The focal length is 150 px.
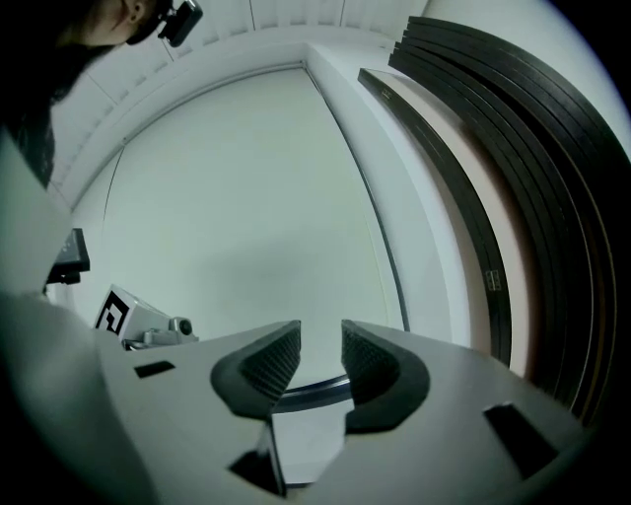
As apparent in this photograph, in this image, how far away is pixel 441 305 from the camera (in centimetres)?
37.2

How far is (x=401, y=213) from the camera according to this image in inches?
18.91

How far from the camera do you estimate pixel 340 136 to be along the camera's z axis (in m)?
0.656

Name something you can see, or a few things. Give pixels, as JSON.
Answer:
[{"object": "covering", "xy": [247, 218]}]

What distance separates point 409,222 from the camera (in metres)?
0.452

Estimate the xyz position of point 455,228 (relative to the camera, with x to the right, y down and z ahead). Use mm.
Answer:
(396, -64, 335)

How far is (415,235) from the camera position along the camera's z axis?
440 mm

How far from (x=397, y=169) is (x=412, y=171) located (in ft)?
0.189

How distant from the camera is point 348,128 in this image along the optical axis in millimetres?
619

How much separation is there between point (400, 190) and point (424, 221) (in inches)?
5.41

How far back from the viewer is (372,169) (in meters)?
0.567

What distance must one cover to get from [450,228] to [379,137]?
399 mm

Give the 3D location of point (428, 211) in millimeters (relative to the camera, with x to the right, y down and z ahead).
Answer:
(326, -114, 369)

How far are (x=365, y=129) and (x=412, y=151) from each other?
24.7 cm

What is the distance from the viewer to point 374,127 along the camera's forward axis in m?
0.450
